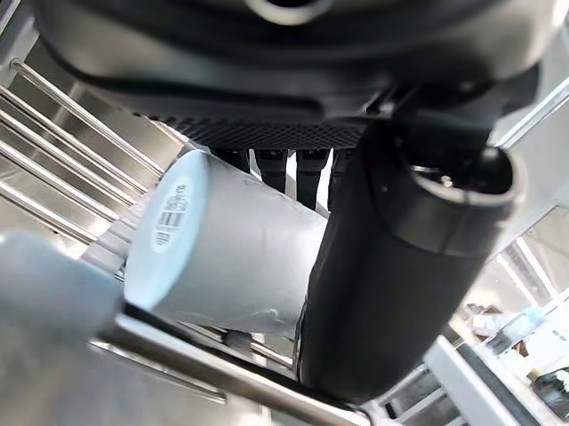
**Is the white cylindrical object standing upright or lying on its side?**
It is lying tilted on its side.

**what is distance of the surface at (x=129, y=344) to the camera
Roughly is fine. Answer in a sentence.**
From the viewpoint of this photo, the surface at (x=129, y=344) is 0.07 metres away.

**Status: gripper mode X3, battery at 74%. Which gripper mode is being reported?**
Mode X3.

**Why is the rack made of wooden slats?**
The rack isn't wooden; it is made of shiny metal bars.

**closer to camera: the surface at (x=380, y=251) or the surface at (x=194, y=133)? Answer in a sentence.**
When the surface at (x=380, y=251) and the surface at (x=194, y=133) are compared by distance to the camera, the closer is the surface at (x=380, y=251).

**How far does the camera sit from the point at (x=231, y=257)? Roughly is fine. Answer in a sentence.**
The point at (x=231, y=257) has a depth from the camera of 0.08 metres.

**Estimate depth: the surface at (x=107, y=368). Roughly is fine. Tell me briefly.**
The surface at (x=107, y=368) sits 0.07 metres from the camera.

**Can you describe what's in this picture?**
A close-up from a black gripper shows a white cylindrical object with a pale blue end and a printed label, next to shiny metal rack bars in a bright room.

